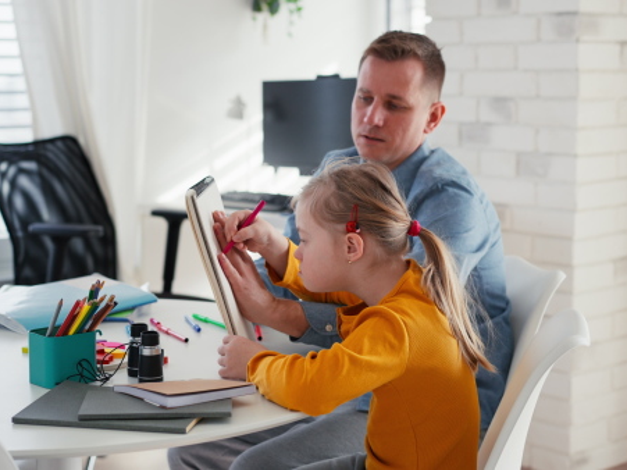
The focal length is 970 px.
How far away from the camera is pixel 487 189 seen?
291 cm

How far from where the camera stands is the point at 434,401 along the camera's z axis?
1549 millimetres

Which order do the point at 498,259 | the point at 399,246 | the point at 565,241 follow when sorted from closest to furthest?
1. the point at 399,246
2. the point at 498,259
3. the point at 565,241

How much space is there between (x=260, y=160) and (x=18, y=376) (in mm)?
2816

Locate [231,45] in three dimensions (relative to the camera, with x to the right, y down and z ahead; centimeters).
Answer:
(-36, -82, 422)

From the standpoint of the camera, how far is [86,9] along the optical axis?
3.71 meters

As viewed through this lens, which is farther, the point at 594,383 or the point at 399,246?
the point at 594,383

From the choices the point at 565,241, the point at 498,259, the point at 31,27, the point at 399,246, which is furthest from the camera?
the point at 31,27

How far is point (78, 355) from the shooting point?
1.60 metres

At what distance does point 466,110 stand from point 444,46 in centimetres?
21

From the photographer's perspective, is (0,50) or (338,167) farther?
(0,50)

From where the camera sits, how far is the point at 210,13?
4.14m

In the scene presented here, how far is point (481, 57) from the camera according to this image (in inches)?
112

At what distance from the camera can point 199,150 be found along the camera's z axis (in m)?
4.19

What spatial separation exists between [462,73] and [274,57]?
1.61 m

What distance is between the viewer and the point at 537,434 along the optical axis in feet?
9.32

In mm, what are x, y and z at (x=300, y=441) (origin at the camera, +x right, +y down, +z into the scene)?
(-23, 377, 1772)

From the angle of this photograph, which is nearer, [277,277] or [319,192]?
[319,192]

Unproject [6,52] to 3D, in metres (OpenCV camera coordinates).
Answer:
(-1.17, -0.70, 3.73)

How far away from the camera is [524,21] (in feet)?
8.94

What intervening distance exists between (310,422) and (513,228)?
110cm

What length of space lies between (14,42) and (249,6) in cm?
103

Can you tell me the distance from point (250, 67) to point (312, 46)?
0.35 meters
